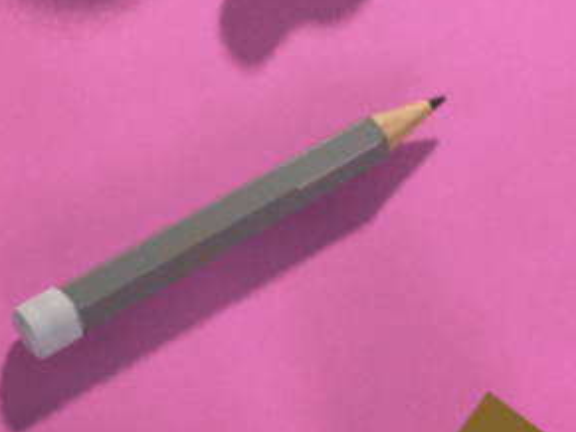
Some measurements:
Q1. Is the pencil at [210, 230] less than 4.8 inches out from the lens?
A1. no

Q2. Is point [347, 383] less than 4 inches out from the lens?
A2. no

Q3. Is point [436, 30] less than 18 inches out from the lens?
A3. yes

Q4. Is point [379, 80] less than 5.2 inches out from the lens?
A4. no

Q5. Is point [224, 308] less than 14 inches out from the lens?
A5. yes

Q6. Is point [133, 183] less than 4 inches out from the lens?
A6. no

